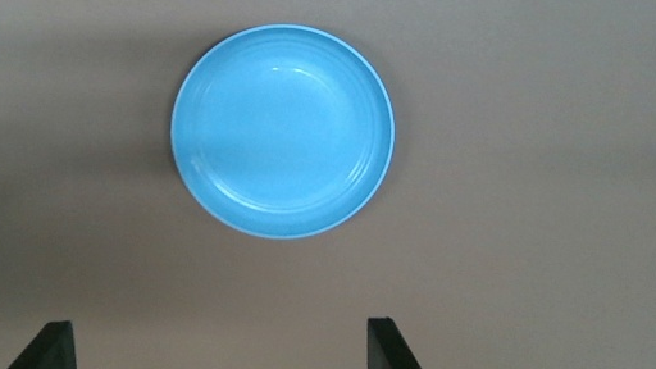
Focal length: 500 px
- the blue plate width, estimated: 19.4 cm
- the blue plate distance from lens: 45.5 cm
